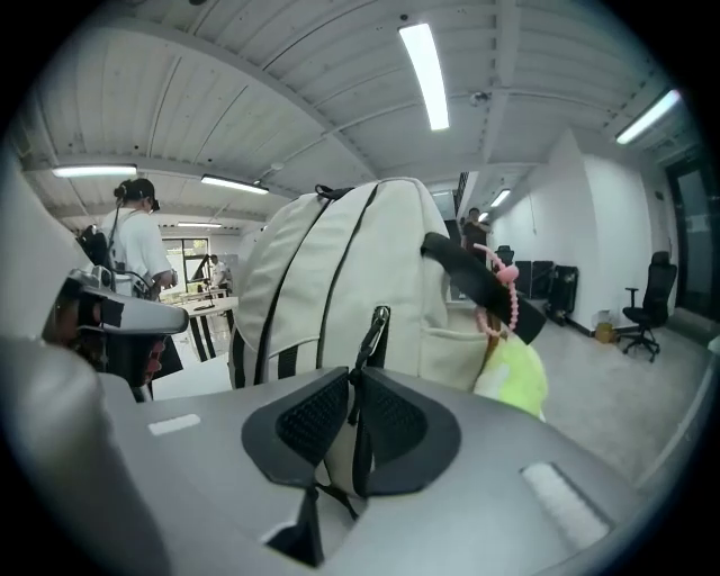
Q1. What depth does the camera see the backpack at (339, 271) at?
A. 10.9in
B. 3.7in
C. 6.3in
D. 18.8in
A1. C.

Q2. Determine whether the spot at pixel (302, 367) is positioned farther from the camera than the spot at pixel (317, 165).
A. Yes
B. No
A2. B.

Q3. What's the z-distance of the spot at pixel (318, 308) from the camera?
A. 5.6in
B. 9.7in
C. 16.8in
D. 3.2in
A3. A.

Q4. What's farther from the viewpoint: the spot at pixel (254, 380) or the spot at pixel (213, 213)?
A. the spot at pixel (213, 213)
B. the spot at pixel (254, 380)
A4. A.

